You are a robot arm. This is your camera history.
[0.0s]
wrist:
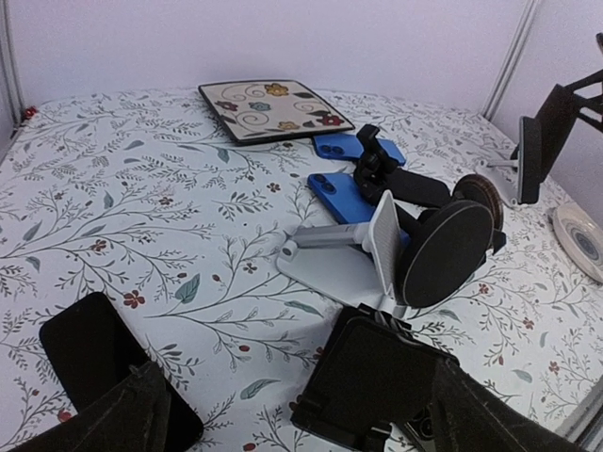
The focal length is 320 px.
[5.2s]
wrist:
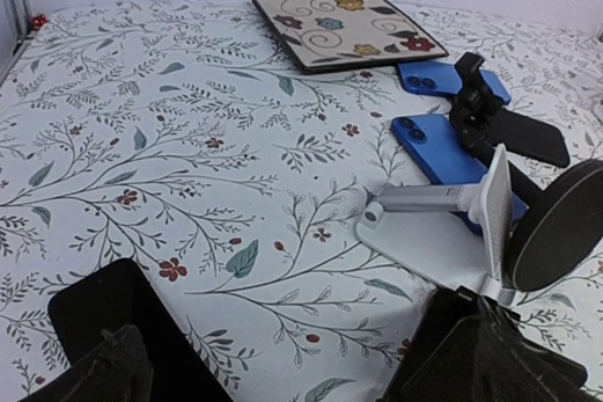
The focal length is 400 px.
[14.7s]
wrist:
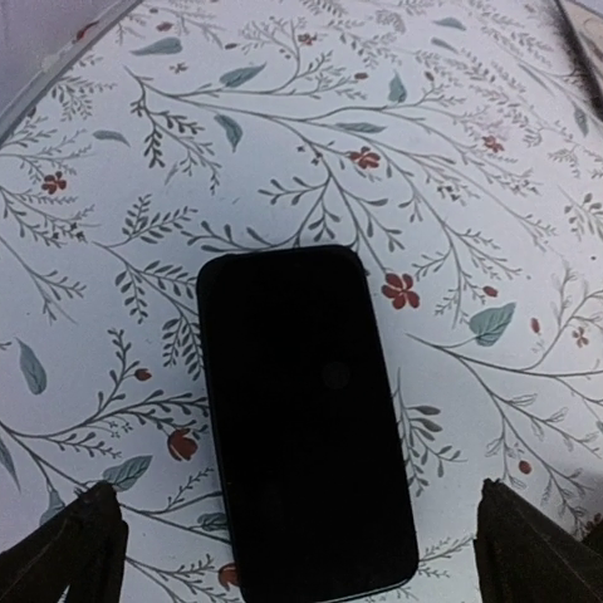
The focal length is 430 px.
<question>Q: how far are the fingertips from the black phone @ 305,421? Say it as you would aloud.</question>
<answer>three inches</answer>
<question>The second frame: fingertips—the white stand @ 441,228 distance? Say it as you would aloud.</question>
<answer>nine inches</answer>
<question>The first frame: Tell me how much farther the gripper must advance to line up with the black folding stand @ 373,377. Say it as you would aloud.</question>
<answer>two inches</answer>
